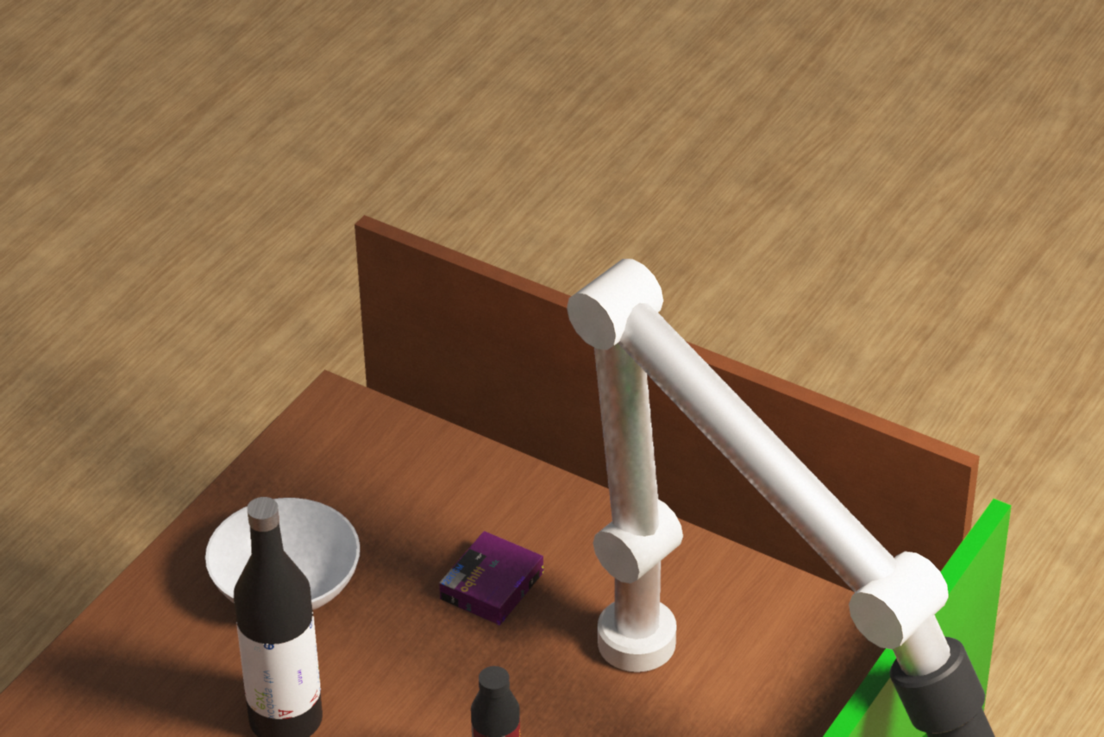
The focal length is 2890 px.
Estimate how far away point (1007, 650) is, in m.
3.858
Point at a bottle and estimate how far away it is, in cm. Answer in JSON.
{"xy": [276, 633], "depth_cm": 282.6}
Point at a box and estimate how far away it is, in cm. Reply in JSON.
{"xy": [492, 577], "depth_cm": 307.0}
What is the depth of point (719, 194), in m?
4.589
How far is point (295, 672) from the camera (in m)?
2.871
